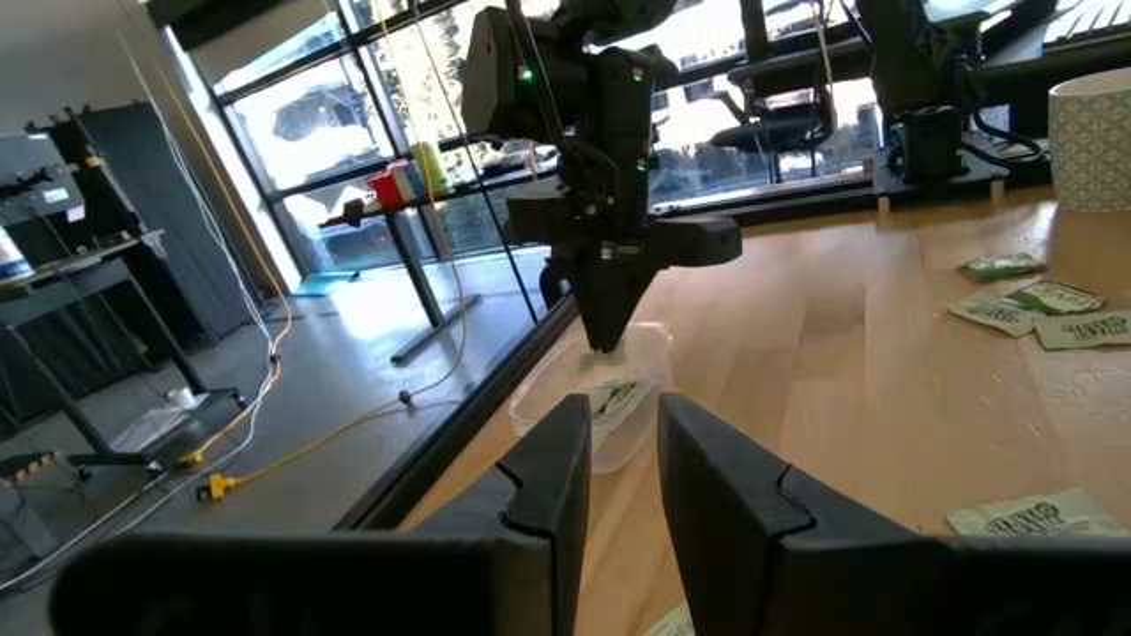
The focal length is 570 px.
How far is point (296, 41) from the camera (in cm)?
356.0
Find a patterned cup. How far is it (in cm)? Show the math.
Position in the image: (1089, 99)
Endpoints: (1090, 76), (1090, 211)
Size in the image = 211 − 76 = 135 px
True size ≈ 12.0 cm
Distance from the camera = focal length × true size ÷ size in the image = 570 × 12.0 ÷ 135 = 50.7 cm
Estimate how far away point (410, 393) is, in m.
2.44
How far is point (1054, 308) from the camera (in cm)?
39.5
